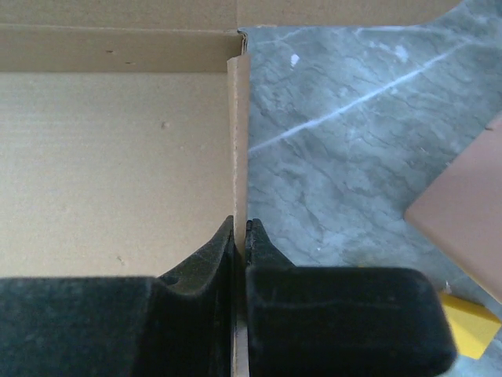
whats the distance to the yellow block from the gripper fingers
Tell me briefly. Around 14.7 cm, I'd say.
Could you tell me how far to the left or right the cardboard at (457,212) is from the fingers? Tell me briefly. It comes to 9.6 cm to the right.
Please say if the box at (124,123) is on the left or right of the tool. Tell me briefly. Left!
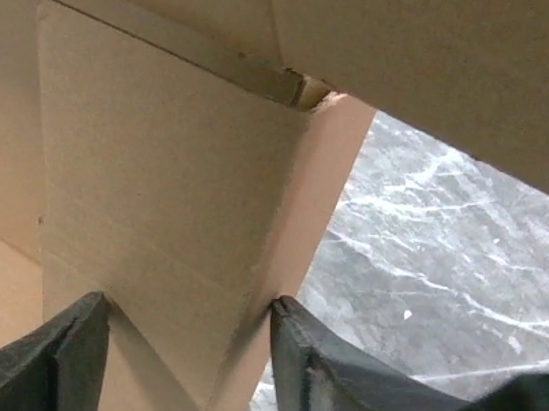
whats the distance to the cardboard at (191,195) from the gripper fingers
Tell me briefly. Around 4.5 cm, I'd say.
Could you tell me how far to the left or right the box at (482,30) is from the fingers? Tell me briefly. It comes to 3.7 cm to the right.
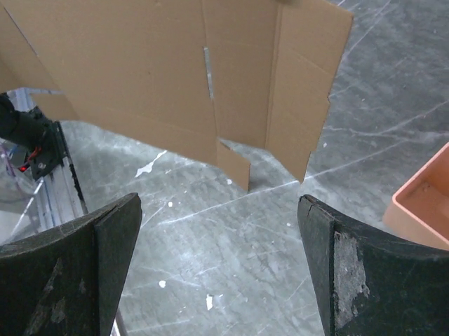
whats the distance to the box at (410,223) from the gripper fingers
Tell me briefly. Around 16.6 cm, I'd say.
